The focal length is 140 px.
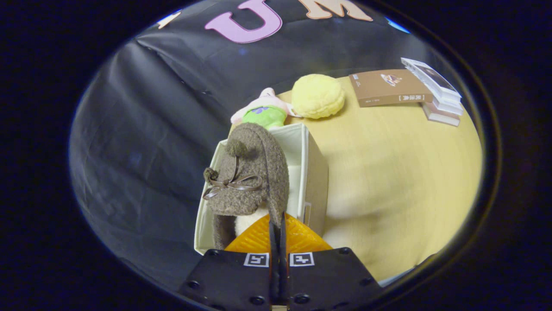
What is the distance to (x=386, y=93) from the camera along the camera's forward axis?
0.861 feet

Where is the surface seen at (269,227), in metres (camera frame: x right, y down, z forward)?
(-0.009, 0.067, 0.111)

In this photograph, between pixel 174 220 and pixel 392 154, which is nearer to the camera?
pixel 392 154

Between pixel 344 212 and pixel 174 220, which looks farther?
pixel 174 220

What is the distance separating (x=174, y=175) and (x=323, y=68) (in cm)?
91.8

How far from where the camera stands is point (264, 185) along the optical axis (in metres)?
0.138

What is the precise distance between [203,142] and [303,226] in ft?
2.439

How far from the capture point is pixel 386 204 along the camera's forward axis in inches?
8.92

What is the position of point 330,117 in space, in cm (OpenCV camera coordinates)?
(15.0, -14.5, 37.8)

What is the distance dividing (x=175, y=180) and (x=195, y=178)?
114 mm

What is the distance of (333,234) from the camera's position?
256 millimetres

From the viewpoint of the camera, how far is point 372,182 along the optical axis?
0.264m

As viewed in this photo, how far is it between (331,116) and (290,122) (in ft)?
0.453

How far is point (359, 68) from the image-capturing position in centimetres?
43.2

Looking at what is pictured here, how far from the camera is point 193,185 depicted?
24.94 inches

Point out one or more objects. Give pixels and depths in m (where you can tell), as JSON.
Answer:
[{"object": "brown book", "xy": [387, 87]}, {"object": "wooden table", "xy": [401, 172]}, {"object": "fuzzy brown shoe", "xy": [248, 172]}, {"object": "yellow round plush", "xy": [318, 96], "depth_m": 0.316}, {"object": "open cream storage box", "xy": [317, 172], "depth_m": 0.215}]

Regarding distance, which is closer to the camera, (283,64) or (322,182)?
(322,182)

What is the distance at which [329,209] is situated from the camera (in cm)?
28.7
